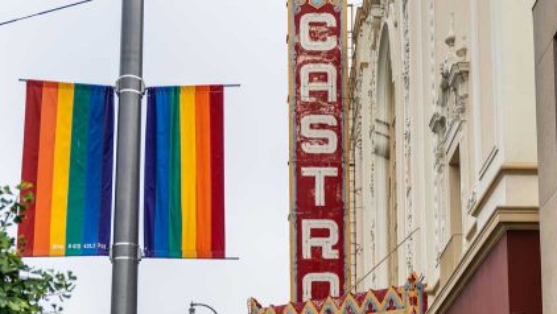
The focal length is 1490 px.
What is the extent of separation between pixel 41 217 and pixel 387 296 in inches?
493

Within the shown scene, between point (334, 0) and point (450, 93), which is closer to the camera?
point (450, 93)

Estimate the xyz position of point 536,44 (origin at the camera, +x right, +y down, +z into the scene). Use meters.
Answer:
(2.71, -1.19, 15.60)

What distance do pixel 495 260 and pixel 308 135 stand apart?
23017 millimetres

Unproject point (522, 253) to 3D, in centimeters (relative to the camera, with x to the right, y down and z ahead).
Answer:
(273, 109, 1663)

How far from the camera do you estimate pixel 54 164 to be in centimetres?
1307

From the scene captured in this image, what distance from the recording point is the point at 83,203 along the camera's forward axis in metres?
12.8

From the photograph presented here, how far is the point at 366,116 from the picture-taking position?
1564 inches

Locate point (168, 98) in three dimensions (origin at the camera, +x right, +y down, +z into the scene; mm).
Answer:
(-987, -526, 13444)

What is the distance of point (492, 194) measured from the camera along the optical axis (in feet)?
58.1

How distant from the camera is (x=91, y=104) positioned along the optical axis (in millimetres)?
13163

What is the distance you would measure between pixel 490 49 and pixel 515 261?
311 centimetres

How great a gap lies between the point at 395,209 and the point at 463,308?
43.7 ft

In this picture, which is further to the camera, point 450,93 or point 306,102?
point 306,102

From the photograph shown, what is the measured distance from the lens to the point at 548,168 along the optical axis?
14838 millimetres

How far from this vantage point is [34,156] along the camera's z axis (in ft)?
43.2

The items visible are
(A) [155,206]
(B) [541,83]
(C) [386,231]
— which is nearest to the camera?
(A) [155,206]

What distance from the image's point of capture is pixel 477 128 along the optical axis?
62.5 feet

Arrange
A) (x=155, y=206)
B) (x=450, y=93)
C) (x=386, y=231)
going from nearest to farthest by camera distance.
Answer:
(x=155, y=206), (x=450, y=93), (x=386, y=231)

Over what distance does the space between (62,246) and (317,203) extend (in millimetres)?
27243

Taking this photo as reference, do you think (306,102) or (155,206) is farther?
(306,102)

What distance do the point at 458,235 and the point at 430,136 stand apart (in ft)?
10.8

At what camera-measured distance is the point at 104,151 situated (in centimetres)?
1305
